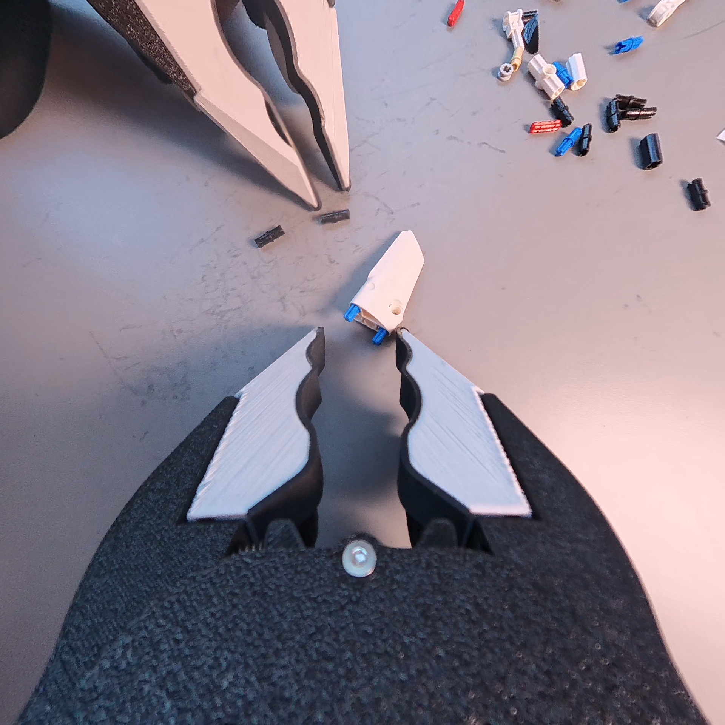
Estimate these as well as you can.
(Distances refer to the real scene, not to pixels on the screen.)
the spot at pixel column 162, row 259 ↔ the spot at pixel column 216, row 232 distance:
33mm
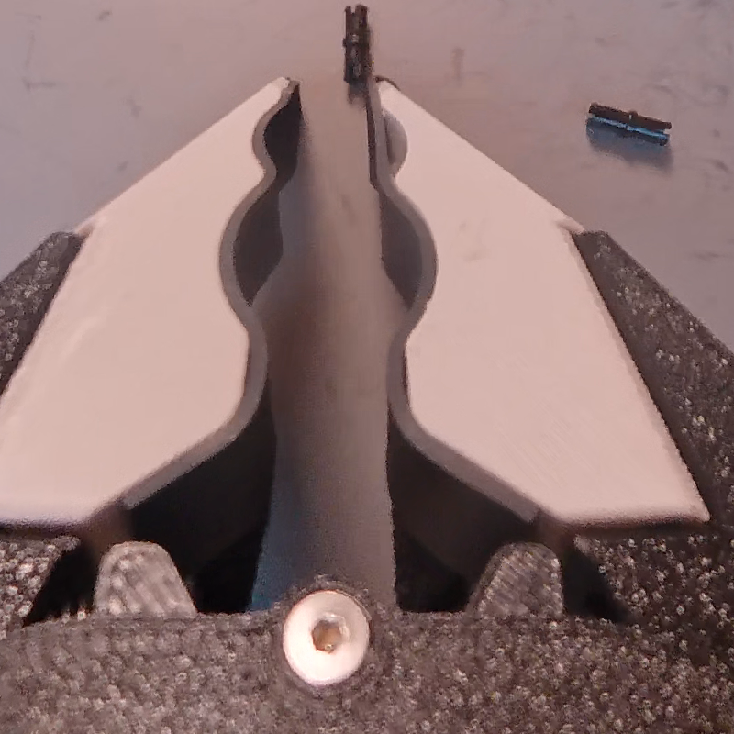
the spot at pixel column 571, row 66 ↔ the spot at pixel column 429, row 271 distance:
81mm
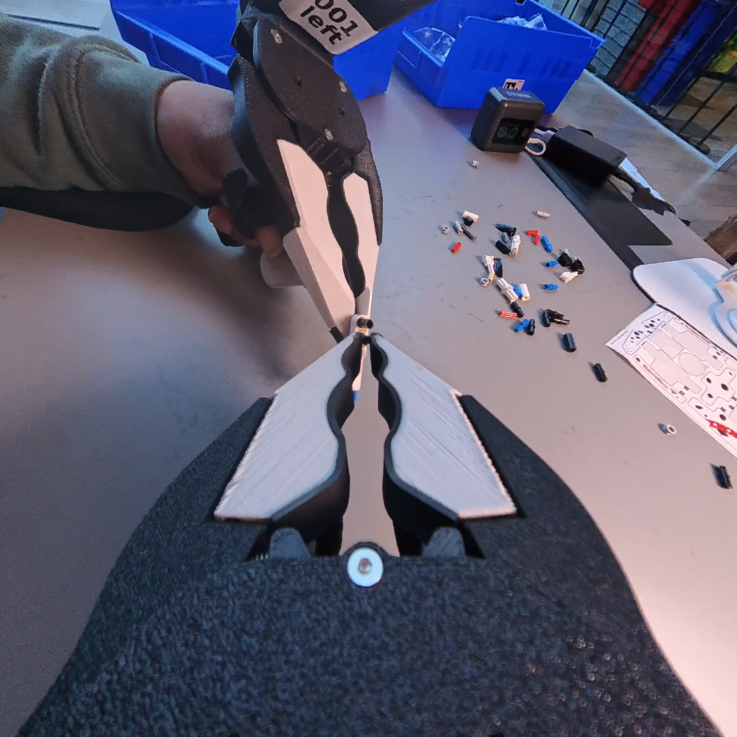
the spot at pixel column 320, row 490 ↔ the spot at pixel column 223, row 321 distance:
188mm
